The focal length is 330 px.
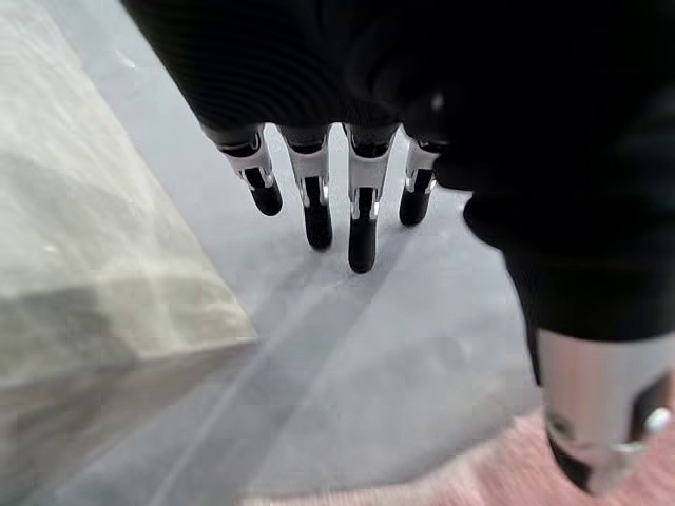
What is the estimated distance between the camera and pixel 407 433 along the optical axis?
7.52 inches

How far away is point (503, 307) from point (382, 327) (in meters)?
0.073

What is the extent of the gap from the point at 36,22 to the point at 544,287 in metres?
0.253

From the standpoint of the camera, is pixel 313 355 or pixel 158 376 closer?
pixel 158 376

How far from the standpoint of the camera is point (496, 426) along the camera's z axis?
0.608 feet

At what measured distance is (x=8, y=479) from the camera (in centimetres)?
15.2

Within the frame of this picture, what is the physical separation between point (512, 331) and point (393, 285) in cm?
7.4

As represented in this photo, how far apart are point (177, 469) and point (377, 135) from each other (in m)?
0.223

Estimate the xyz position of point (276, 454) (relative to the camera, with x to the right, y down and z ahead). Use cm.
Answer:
(-4.1, 11.0, 19.8)

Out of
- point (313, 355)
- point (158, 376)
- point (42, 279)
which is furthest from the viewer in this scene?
point (313, 355)

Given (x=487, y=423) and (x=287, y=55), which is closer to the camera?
(x=287, y=55)

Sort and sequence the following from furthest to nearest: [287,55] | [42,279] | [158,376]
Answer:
[158,376] → [42,279] → [287,55]

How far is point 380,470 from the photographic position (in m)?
0.189

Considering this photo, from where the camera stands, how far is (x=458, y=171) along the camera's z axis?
67mm

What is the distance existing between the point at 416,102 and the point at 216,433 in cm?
21.5

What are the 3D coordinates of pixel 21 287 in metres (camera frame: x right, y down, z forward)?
(-0.086, 0.004, 0.087)

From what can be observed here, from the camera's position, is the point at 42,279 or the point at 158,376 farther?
the point at 158,376

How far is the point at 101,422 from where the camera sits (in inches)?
6.11

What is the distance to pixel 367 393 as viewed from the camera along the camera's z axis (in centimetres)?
19.8

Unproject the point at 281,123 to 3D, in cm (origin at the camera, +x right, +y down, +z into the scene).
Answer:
(-1.7, -3.9, 8.8)

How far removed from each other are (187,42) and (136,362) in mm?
104

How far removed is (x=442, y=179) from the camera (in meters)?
0.074

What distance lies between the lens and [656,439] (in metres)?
0.154
